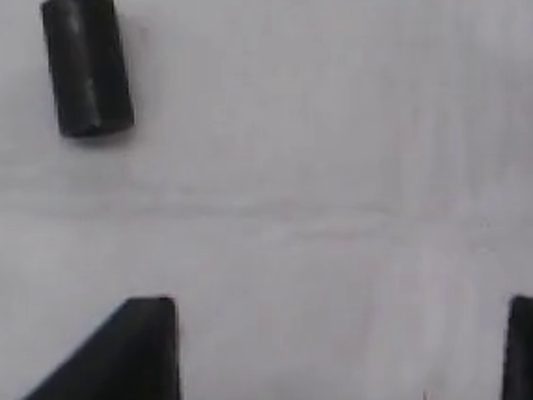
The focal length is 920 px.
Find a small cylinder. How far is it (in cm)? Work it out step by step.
Position in the image: (86, 64)
Edges: (49, 71), (124, 59)
Size in the image = √((124 - 49)² + (71 - 59)²) = 76 px
Real size ≈ 1.8 cm
Distance from the camera = focal length × real size / size in the image = 920 × 1.8 / 76 = 21.8 cm
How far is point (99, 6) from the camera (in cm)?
23.1
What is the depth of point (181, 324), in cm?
23.6
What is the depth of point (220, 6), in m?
0.254
